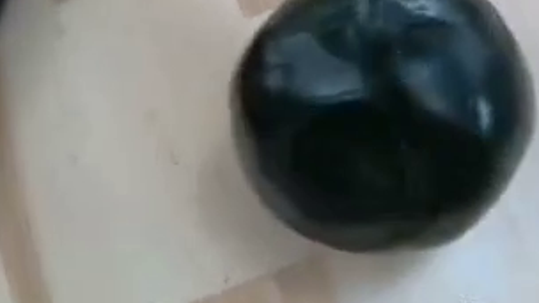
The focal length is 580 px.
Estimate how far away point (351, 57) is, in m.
0.107
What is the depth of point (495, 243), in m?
0.154
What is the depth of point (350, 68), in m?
0.107
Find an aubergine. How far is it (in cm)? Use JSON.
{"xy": [382, 103], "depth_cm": 10.6}
